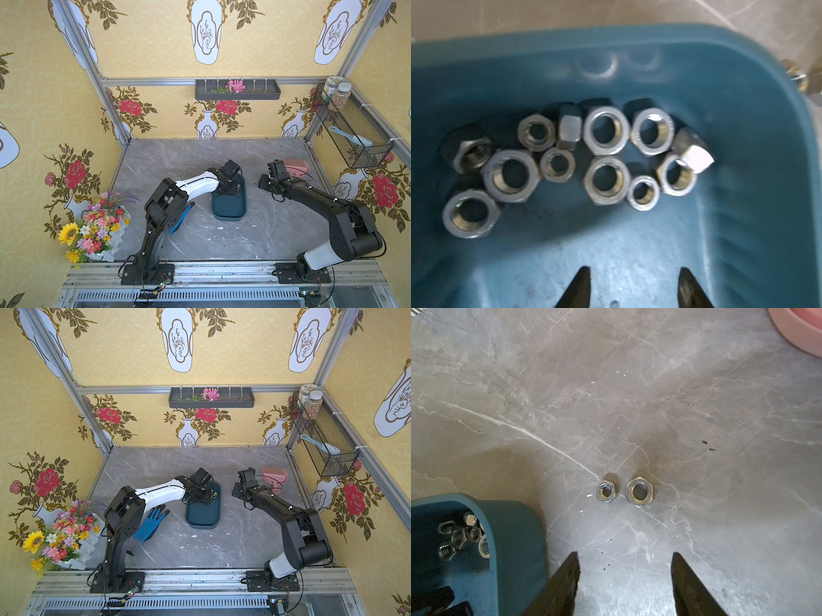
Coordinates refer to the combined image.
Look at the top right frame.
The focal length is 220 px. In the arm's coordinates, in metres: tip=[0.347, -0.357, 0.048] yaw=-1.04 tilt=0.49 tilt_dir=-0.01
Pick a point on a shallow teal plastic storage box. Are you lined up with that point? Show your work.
Shallow teal plastic storage box: pixel (760, 201)
Where the gripper would land: (613, 241)
Gap right in the image: about 0.065 m
Gap up in the image: about 0.027 m
Image right, in the arm's axes = (cos(yaw), sin(yaw)) = (cos(-1.04), sin(-1.04)) = (0.506, -0.862)
Image up, in the arm's axes = (-sin(yaw), cos(yaw)) = (0.862, 0.506)
Move = gap right * image right + gap up * image up = 0.065 * (0.506, -0.862) + 0.027 * (0.862, 0.506) = (0.056, -0.042) m
Goal = tip + move = (0.347, -0.357) + (0.056, -0.042) = (0.403, -0.399) m
Distance to move = sqrt(0.056^2 + (-0.042)^2) = 0.070 m
Lined up (within 0.02 m)? 0.070 >= 0.02, so no
